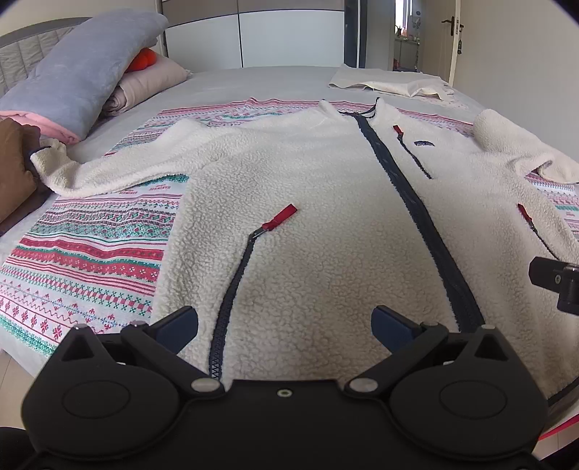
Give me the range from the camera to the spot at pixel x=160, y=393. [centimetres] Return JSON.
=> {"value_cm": 5.2}
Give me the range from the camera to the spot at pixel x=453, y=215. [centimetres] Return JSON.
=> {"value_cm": 28.3}
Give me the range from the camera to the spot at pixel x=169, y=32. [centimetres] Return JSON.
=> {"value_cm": 168.3}
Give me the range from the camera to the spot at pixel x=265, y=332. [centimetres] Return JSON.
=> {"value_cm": 18.7}
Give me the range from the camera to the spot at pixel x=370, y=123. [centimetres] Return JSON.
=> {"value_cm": 50.9}
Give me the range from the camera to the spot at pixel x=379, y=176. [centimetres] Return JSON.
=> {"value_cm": 35.1}
